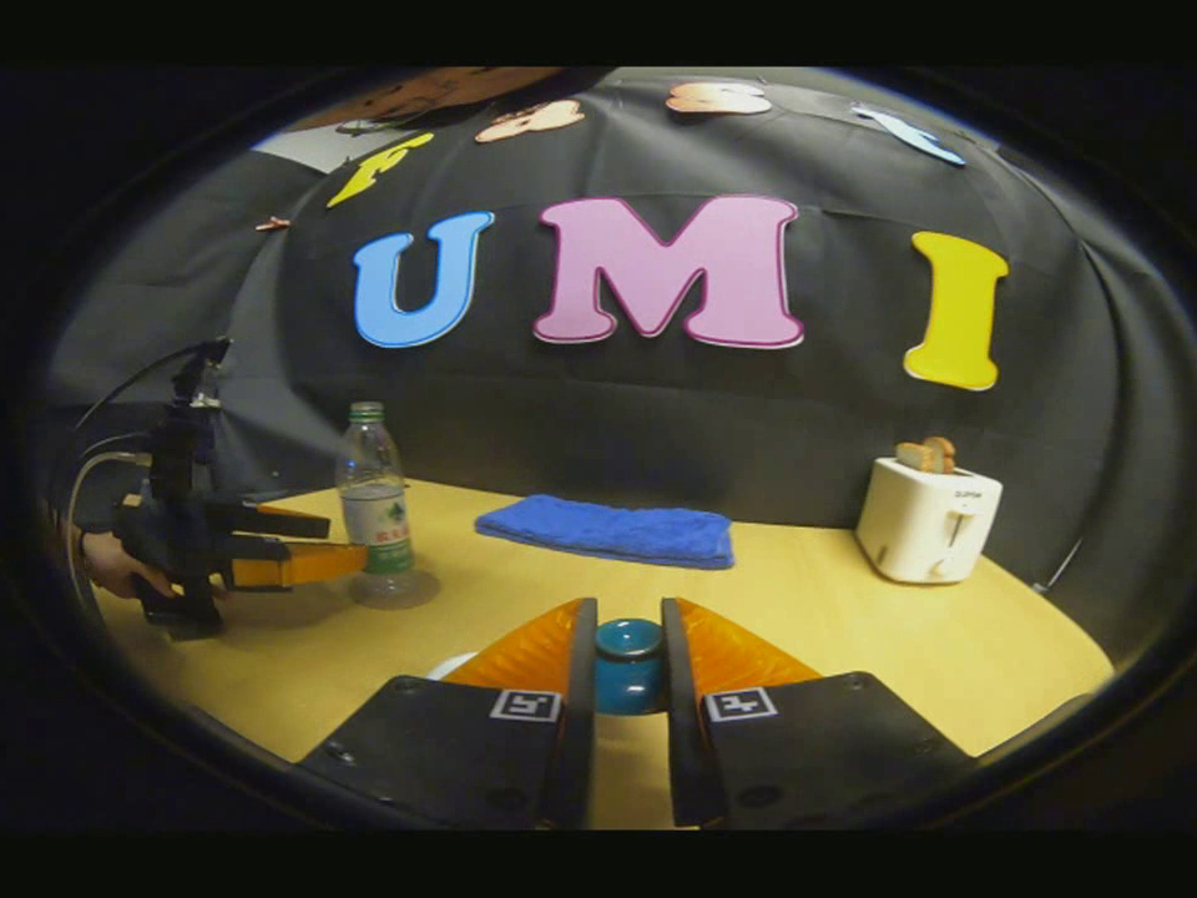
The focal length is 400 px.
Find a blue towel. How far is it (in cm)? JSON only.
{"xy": [677, 538], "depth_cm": 52.0}
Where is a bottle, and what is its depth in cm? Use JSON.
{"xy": [367, 465], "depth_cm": 28.8}
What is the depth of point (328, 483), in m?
0.79
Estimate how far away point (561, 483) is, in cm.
69.5
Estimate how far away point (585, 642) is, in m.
0.11
